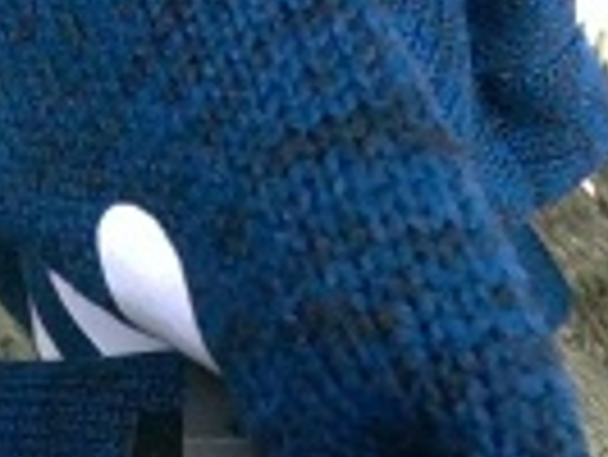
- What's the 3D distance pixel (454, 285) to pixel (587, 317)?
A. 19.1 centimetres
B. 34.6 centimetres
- A
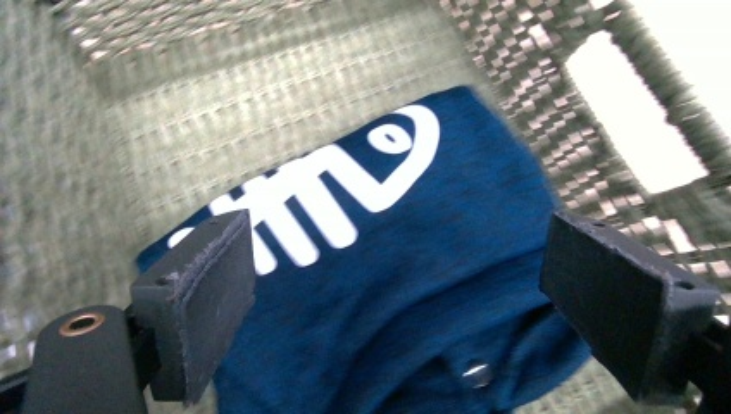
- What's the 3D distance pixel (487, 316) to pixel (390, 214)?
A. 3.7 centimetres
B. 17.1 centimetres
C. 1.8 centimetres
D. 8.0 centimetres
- D
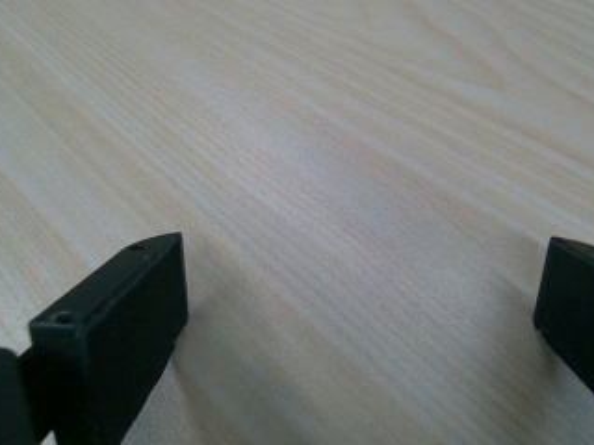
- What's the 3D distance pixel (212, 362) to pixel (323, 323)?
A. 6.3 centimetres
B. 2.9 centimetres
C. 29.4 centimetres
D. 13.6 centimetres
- B
